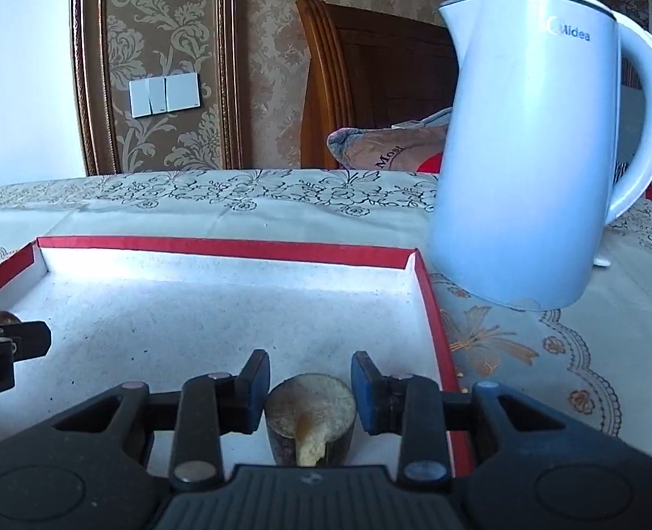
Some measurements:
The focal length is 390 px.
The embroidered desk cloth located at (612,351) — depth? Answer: Depth: 8.4 inches.
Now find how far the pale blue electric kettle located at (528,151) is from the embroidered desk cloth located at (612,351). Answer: Just about 5.9 inches.
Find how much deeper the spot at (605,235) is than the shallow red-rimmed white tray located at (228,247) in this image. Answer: 4.1 inches farther.
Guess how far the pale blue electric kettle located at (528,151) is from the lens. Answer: Approximately 9.0 inches.
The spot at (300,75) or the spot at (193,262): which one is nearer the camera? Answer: The spot at (193,262), it seems.
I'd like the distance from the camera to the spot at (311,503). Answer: The camera is 2.0 inches from the spot at (311,503).
